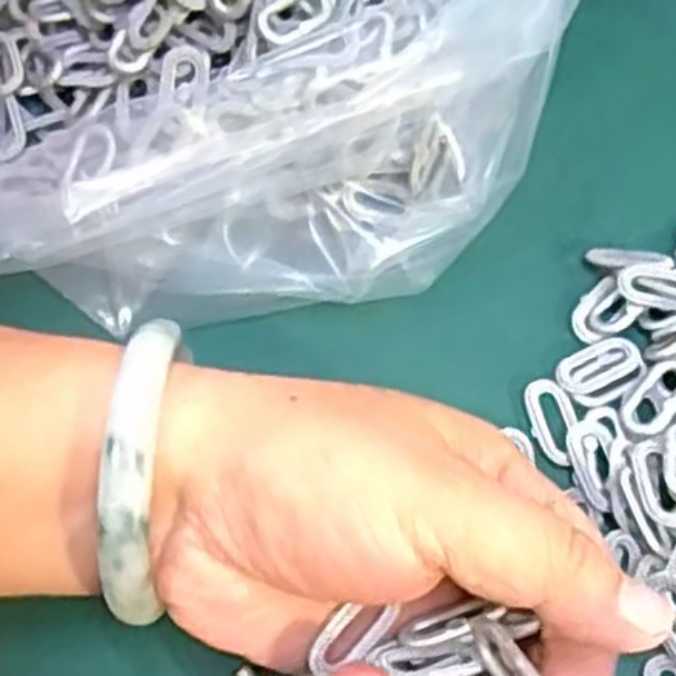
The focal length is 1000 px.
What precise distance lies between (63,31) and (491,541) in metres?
0.23

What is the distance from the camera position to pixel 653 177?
1.091 feet

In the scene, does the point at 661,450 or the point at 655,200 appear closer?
the point at 661,450

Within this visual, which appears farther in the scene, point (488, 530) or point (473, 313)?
point (473, 313)

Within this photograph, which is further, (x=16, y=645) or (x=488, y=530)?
(x=16, y=645)

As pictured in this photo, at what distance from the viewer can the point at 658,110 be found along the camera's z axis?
1.132 feet

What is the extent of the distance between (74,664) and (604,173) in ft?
0.73

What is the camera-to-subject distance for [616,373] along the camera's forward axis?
296 mm

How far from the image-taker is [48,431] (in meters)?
0.21

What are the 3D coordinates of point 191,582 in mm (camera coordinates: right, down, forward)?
(-31, 51, 210)

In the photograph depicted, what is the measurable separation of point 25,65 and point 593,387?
0.21 m

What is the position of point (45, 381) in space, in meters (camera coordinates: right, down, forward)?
(-0.062, 0.009, 0.213)

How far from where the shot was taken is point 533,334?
0.998 feet

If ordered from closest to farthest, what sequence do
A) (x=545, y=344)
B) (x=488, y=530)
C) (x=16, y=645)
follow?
(x=488, y=530), (x=16, y=645), (x=545, y=344)

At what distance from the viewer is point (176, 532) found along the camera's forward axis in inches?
8.23

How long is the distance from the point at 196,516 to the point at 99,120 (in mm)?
154

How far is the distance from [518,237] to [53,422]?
166 millimetres

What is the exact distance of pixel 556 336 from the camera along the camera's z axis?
12.00 inches

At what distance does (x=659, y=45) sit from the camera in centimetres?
35.7

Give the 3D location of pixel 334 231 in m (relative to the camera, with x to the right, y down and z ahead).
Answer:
(-0.001, -0.034, 0.319)

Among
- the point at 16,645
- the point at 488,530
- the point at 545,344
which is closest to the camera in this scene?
the point at 488,530

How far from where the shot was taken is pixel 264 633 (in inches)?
8.51

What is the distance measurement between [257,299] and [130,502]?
109 mm
